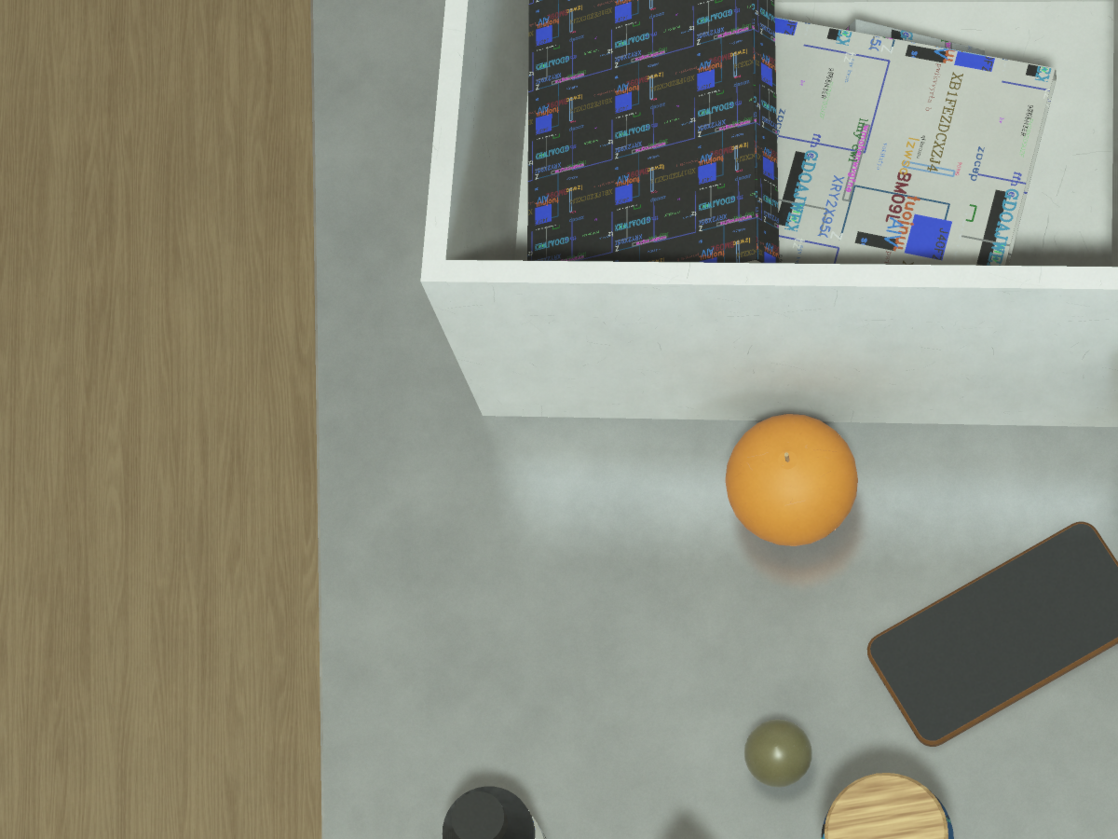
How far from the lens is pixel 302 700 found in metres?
2.698

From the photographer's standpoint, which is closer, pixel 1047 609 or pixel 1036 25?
pixel 1047 609

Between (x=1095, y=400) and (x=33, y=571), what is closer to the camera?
(x=1095, y=400)

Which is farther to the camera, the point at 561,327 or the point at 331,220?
the point at 331,220

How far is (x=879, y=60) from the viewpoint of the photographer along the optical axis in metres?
1.847

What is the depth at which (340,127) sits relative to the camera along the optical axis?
201.8 cm

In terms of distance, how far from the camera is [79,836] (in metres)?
2.683

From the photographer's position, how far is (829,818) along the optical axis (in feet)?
5.476

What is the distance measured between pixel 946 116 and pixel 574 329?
0.258m

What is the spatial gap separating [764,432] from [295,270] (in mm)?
1078

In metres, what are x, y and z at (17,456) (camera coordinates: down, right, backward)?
(0.033, -0.493, -2.814)

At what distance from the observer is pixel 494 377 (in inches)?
73.54

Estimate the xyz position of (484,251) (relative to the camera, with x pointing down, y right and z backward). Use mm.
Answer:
(-101, -45, -1854)

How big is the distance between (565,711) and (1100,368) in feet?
1.243

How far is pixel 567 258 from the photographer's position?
1.831 m

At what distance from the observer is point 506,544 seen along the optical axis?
74.95 inches

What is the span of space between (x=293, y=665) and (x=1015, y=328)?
112.2 cm
